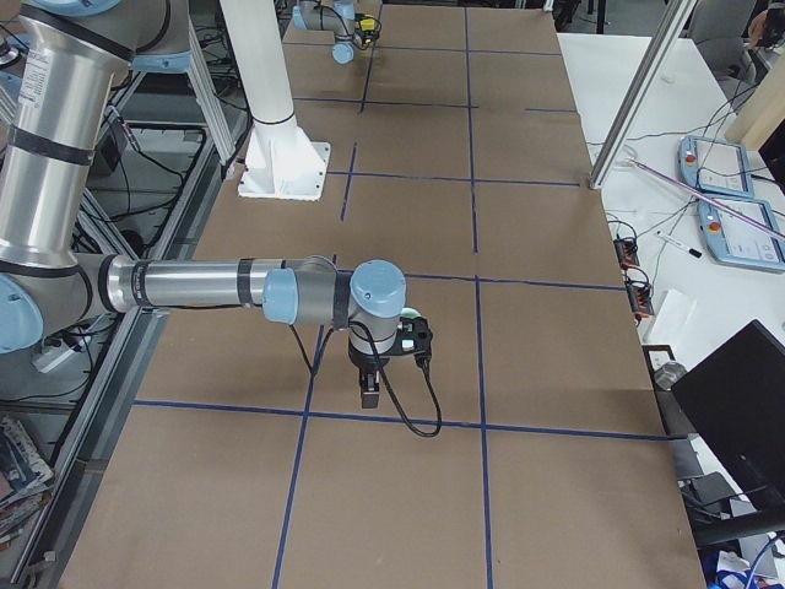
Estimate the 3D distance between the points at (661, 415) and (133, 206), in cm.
250.8
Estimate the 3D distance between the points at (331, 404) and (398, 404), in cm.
15.2
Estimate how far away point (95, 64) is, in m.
0.543
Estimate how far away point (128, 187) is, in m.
2.462
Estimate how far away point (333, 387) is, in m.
1.062
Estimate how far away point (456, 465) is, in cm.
96.0
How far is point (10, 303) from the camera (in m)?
0.548
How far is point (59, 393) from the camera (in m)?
1.805
